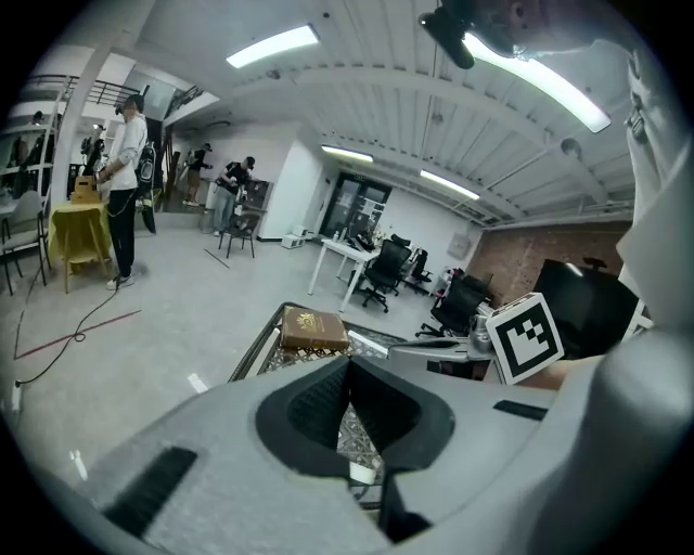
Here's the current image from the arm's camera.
Between point (416, 153) and the book @ (316, 326), the one lying at greater depth is point (416, 153).
The z-distance from the camera to point (360, 268) is 1.85 m.
The actual distance between point (259, 173) and the book @ (316, 326) is close to 3.98 m.
From where the picture was taken, point (491, 343) is about 0.13 m away.
The camera is separated from point (419, 253) by 3.45 m.
In the real scene, point (419, 253) and point (233, 276) are separated by 3.47 m, point to point.
Seen from the camera, point (259, 173) lies at a depth of 3.05 m.
When point (293, 163) and point (233, 276) are compared by distance to the camera, the closer is point (233, 276).
